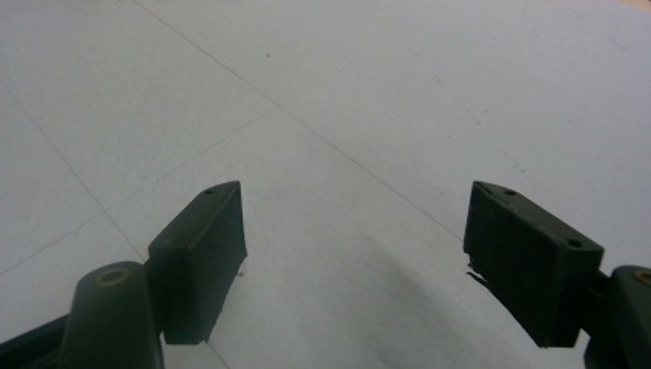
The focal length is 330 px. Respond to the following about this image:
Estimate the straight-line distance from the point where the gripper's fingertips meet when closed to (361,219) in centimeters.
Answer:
3.0

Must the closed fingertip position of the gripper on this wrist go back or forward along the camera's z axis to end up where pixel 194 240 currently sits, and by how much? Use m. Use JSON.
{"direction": "back", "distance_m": 0.046}

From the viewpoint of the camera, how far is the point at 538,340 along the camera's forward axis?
7.2 centimetres

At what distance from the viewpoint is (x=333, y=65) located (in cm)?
19.9

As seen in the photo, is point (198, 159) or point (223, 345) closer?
point (223, 345)

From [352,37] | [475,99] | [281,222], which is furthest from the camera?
[352,37]

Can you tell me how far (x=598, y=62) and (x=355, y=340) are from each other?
0.247 meters

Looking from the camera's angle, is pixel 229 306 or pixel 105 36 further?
pixel 105 36

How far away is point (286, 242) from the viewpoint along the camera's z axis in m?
0.132

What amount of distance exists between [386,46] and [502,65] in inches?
2.99

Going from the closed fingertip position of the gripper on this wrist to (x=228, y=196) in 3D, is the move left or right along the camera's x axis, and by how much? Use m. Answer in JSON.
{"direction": "left", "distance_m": 0.034}

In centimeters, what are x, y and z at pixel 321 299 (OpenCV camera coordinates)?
(-0.1, 4.1, 12.0)

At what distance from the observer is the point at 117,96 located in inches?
6.74

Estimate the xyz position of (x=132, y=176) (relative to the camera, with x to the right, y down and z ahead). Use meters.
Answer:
(-0.083, -0.003, 0.144)

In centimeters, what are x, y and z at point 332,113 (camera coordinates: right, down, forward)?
(0.4, -3.7, 17.6)

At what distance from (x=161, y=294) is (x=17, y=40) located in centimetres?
21.9

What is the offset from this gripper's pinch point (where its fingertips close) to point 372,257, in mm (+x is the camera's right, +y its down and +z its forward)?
(10, 22, 19)

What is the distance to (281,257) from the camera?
12.8 centimetres

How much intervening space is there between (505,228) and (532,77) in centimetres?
17.2

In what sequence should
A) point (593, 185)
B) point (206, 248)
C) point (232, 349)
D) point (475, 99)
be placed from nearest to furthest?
point (206, 248) < point (232, 349) < point (593, 185) < point (475, 99)

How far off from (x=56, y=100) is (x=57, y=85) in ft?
0.042

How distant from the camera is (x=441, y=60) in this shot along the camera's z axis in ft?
0.691

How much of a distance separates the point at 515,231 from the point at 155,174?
13.7 centimetres

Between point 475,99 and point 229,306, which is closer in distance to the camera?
point 229,306

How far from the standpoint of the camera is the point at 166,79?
0.596 feet

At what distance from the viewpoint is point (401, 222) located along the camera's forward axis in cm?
14.1

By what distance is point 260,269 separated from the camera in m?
0.125
